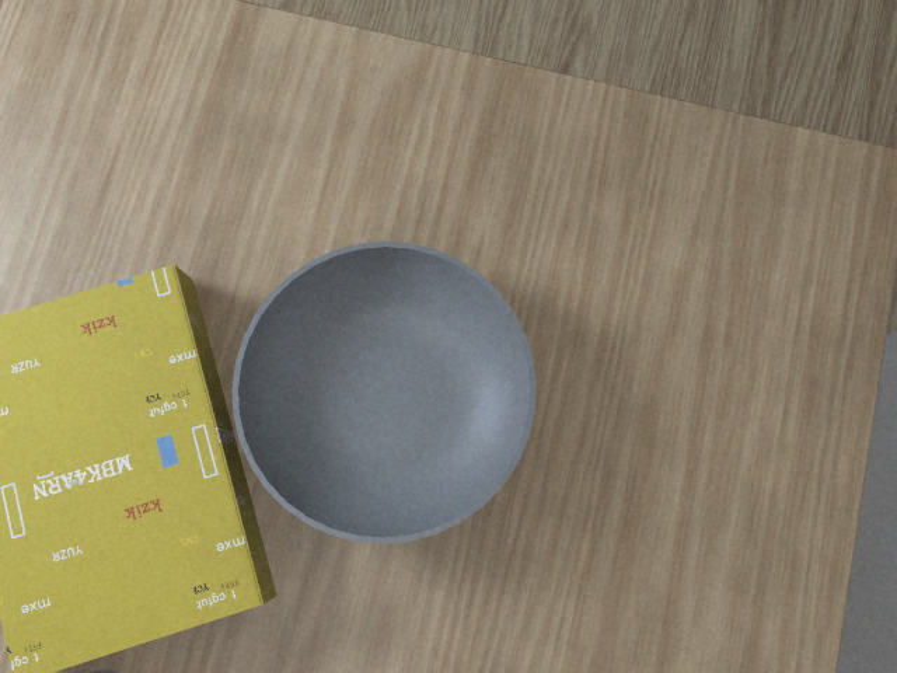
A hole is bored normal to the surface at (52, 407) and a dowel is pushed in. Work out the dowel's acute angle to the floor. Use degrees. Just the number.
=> 90
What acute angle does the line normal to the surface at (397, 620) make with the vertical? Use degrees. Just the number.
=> 0
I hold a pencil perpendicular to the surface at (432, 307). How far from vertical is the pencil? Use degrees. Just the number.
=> 31
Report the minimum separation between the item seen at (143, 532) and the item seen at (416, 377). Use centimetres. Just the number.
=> 0.9
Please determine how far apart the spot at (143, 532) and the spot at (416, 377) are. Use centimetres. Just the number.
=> 15.1
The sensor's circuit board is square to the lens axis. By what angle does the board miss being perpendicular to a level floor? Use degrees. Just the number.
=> 79
